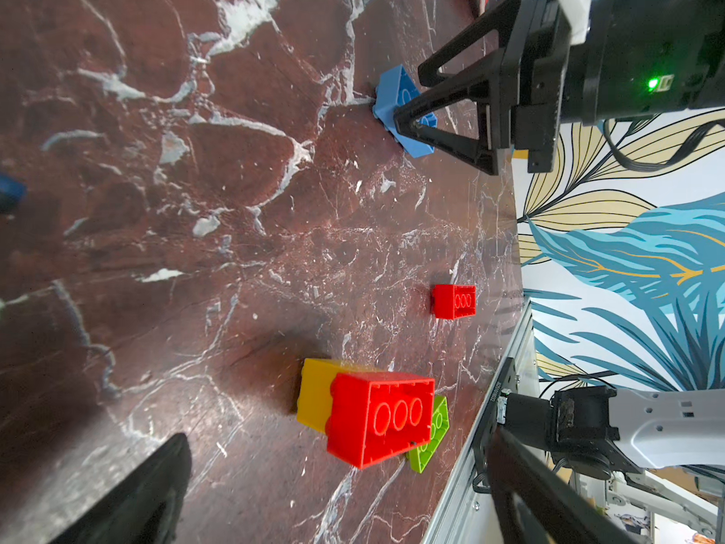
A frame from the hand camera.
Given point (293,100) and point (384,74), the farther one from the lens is point (384,74).
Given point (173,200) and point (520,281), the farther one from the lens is point (520,281).
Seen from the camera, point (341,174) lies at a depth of 8.2 in.
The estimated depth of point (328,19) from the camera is 7.9 in.
